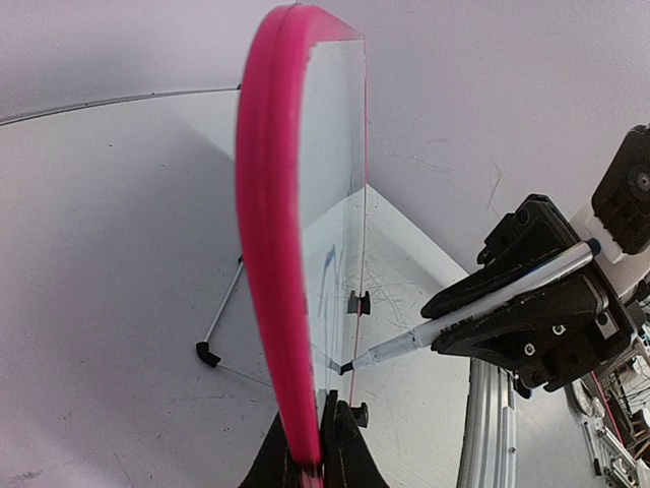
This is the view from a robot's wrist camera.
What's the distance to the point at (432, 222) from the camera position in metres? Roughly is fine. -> 0.78 meters.
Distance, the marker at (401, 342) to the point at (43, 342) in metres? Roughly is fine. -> 0.27 meters.
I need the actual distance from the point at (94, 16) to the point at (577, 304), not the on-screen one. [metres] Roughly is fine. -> 0.58 meters.
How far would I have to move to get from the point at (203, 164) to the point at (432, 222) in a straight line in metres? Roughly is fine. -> 0.53 meters.
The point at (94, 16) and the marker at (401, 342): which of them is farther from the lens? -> The point at (94, 16).
